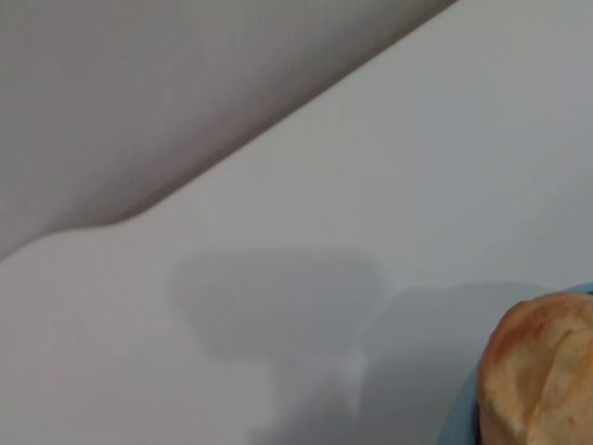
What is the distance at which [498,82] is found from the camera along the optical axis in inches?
13.22

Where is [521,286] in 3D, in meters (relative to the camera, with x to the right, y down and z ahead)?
(0.113, 0.030, 0.280)

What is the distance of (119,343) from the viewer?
0.280m

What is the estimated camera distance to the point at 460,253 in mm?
289

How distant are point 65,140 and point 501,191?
0.224 metres

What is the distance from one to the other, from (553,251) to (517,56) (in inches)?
5.06

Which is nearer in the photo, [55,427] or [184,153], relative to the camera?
[55,427]

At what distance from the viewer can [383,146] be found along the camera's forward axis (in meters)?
0.322

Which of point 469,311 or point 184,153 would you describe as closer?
point 469,311

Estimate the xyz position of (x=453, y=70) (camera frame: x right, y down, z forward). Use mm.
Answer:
(98, -93, 342)

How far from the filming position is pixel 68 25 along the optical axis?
0.751 ft

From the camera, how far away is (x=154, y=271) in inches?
11.68

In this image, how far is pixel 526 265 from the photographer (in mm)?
284

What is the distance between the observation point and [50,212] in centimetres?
30.2

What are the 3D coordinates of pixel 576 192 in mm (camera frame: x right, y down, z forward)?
(151, -17, 300)

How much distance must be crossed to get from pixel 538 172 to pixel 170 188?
0.693ft

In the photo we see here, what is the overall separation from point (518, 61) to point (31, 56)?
0.267 metres

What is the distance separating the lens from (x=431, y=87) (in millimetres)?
338

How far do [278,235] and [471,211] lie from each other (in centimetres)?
10.3

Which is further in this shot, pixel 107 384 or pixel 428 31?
pixel 428 31

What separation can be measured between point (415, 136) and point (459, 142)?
0.024 meters
